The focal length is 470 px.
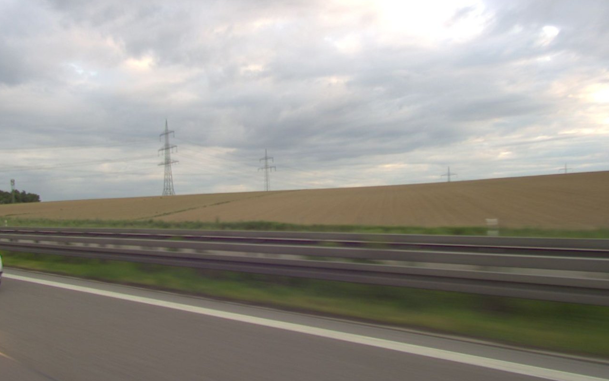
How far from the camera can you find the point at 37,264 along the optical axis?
1341 cm

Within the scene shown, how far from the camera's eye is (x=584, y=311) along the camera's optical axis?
6500mm

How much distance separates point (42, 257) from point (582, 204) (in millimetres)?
54071

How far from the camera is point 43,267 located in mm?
13079

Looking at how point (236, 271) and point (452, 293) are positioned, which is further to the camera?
point (236, 271)

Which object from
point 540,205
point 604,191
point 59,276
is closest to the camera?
point 59,276

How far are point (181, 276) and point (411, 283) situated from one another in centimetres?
534

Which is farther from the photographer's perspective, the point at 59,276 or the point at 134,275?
the point at 59,276

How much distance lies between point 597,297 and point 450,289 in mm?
1685

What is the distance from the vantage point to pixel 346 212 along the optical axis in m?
67.0

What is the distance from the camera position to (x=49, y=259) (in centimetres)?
1410

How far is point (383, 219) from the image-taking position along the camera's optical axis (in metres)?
53.8

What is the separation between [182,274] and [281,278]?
237 cm

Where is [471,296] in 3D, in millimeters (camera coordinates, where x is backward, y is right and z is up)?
(-7278, 2436, -1527)

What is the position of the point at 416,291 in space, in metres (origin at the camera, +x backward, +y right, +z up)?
(-7.71, 1.76, -1.55)

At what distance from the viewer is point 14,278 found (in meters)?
11.2

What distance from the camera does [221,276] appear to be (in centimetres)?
985

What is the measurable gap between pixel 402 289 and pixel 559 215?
43871 mm

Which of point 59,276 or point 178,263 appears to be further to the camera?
point 59,276

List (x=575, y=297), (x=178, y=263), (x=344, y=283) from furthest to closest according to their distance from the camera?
1. (x=178, y=263)
2. (x=344, y=283)
3. (x=575, y=297)

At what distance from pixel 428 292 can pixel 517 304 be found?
1.25 metres

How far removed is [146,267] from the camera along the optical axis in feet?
38.2

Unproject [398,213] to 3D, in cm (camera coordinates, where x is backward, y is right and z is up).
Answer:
(-5924, 1127, -281)
